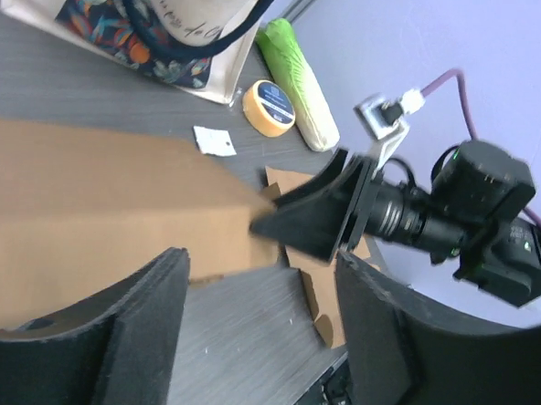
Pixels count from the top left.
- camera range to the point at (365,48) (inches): 31.3
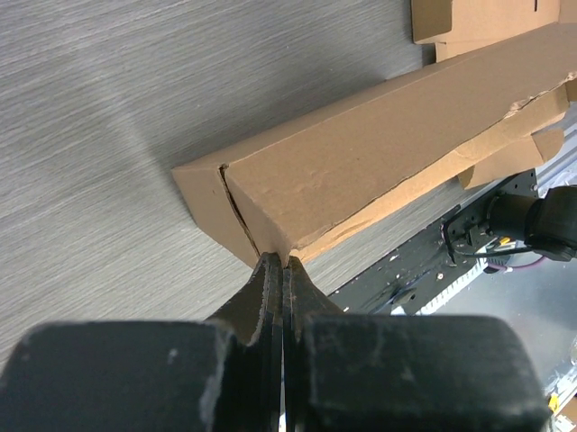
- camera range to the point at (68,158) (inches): 11.0
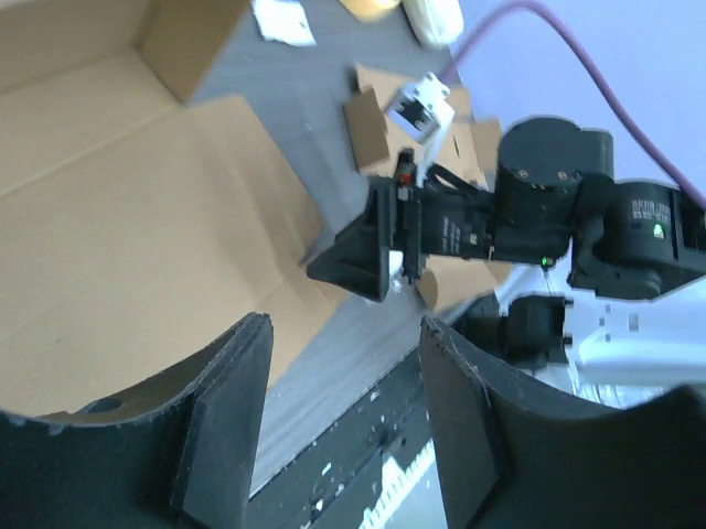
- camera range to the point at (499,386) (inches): 3.2
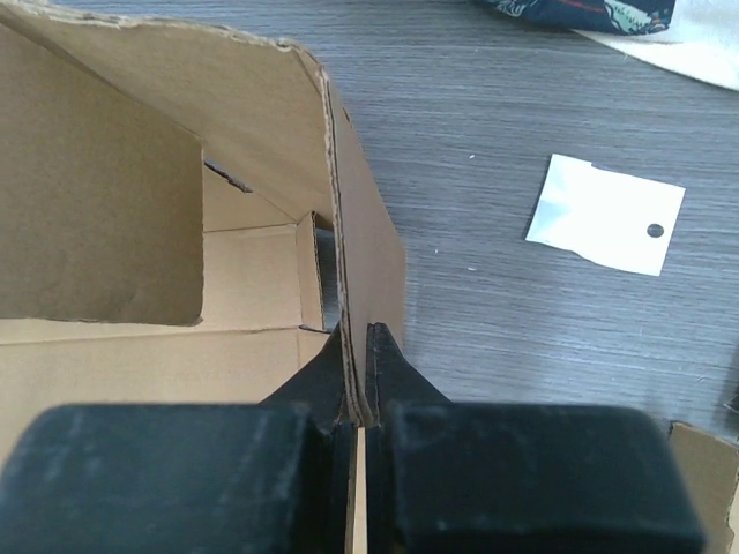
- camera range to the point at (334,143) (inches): 4.0
